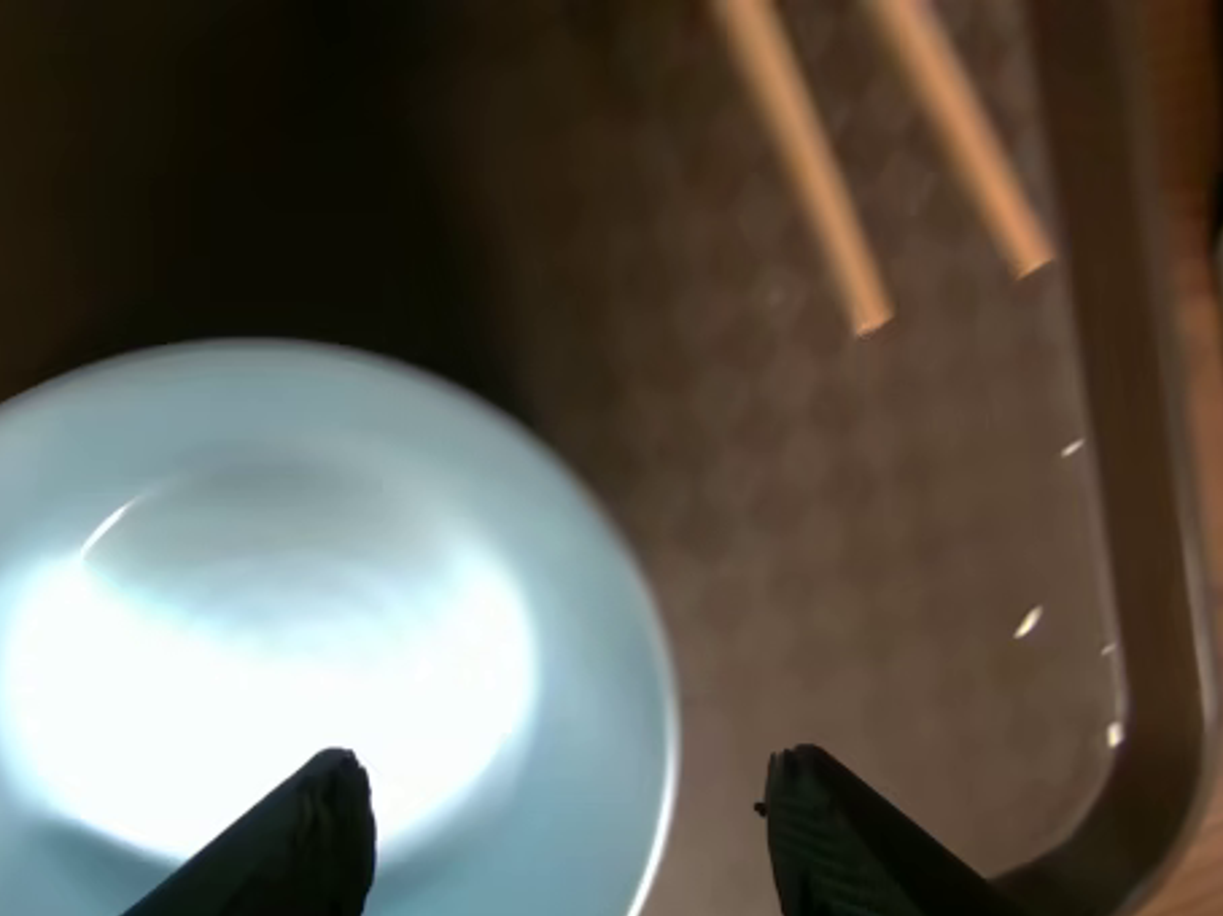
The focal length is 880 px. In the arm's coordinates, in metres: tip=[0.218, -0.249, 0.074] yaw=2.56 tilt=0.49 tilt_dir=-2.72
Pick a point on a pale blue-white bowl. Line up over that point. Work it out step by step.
Pale blue-white bowl: at (241, 561)
Spot straight below the gripper: (449, 645)
Error right in the picture ≈ -0.037 m
Error up in the picture ≈ 0.016 m
Picture right, in the arm's axes = (cos(yaw), sin(yaw)) = (cos(2.56), sin(2.56)) = (-0.836, 0.549)
Picture up, in the arm's axes = (-sin(yaw), cos(yaw)) = (-0.549, -0.836)
Move = error right * picture right + error up * picture up = -0.037 * (-0.836, 0.549) + 0.016 * (-0.549, -0.836) = (0.022, -0.034) m
Target = tip + move = (0.218, -0.249) + (0.022, -0.034) = (0.240, -0.283) m
Distance to move = sqrt(0.022^2 + (-0.034)^2) = 0.040 m
Lined up already (within 0.02 m)? 0.040 >= 0.02, so no
